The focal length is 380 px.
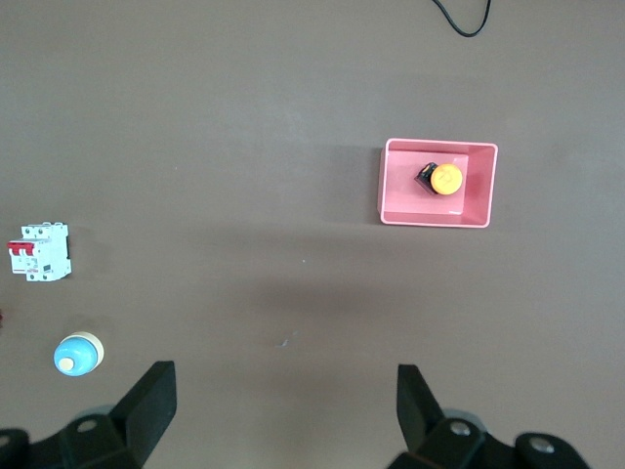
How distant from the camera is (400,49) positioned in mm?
525

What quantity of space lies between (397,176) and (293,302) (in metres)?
0.245

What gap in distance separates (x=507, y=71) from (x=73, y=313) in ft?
2.414

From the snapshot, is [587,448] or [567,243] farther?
[587,448]

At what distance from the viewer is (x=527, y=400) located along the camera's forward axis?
2.010 ft

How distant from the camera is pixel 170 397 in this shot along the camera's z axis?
14.6 centimetres

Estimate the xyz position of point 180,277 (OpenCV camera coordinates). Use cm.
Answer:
(-20.4, 6.3, 57.1)

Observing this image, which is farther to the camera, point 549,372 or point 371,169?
point 549,372

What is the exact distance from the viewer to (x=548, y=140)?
1.798 feet

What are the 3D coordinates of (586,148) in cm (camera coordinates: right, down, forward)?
(40.0, -13.0, 55.1)

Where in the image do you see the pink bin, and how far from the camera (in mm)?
(435,218), 540 mm

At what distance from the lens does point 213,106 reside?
0.532 meters

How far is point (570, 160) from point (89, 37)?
0.708 metres

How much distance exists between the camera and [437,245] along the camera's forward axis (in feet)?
1.869

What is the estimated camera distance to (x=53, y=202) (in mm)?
549

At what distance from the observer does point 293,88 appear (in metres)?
0.531

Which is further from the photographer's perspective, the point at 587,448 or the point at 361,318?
the point at 587,448

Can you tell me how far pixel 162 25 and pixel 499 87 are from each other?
0.479 metres
